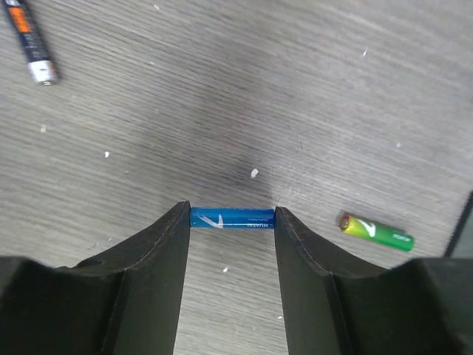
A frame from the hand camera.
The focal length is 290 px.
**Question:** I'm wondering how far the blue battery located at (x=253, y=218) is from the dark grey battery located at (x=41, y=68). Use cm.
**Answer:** 12.4

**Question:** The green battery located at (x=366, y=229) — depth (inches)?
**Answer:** 6.3

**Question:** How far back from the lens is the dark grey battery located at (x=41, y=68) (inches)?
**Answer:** 5.3

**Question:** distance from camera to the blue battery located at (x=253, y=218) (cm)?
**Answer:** 14.4

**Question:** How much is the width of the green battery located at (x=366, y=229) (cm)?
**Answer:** 1.0

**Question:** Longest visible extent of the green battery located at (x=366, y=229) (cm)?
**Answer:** 4.4

